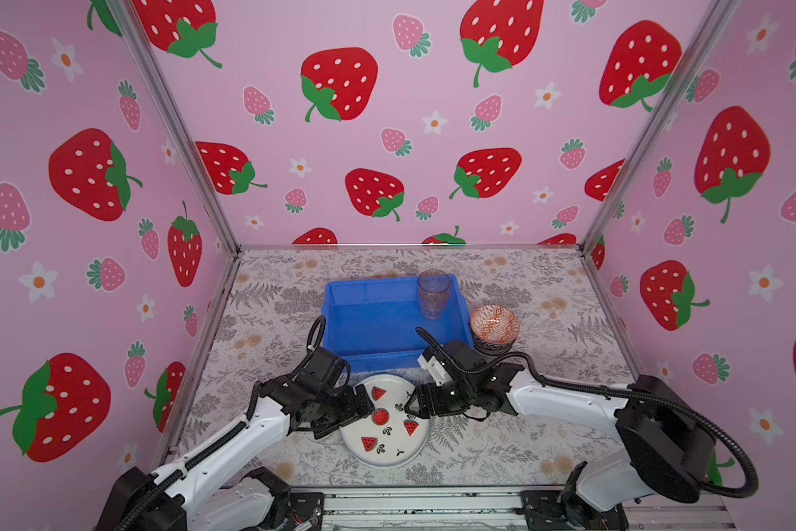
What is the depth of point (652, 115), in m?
0.928
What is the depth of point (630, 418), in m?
0.452
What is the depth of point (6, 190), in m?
0.538
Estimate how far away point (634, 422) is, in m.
0.447
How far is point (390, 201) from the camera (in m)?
1.144
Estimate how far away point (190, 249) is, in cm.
102.2
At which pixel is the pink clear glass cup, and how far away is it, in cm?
(433, 283), 102.6 cm
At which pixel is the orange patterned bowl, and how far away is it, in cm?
(494, 324), 95.4 cm
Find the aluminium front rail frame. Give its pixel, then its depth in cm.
(401, 525), 74.3 cm
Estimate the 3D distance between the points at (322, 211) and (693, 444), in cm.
102.6
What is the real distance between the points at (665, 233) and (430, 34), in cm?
73.5
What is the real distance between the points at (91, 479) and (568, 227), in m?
1.289
